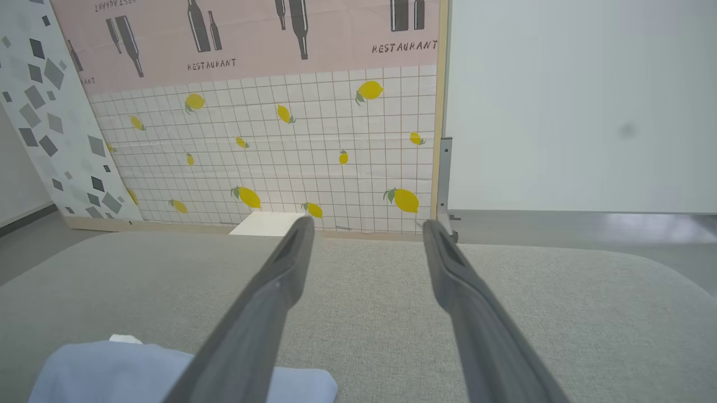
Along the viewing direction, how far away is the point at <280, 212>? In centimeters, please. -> about 105.5 cm
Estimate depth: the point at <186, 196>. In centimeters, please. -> about 111.8 cm
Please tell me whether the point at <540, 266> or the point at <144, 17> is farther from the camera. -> the point at <144, 17>
